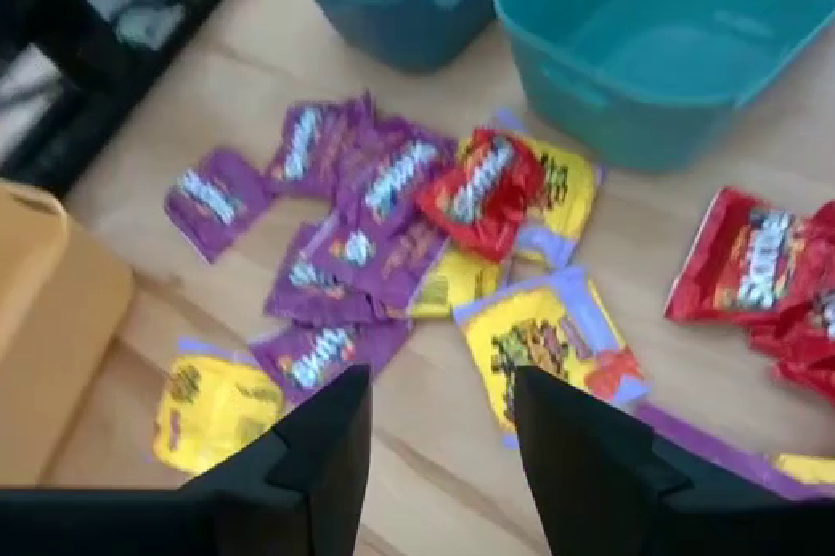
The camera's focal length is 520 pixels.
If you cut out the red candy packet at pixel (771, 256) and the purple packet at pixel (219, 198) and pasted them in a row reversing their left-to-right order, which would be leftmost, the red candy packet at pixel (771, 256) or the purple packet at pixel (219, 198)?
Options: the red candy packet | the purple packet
the red candy packet
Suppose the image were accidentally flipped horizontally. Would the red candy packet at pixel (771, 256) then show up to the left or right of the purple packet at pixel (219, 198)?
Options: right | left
left
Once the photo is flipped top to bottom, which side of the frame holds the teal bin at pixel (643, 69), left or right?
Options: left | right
right
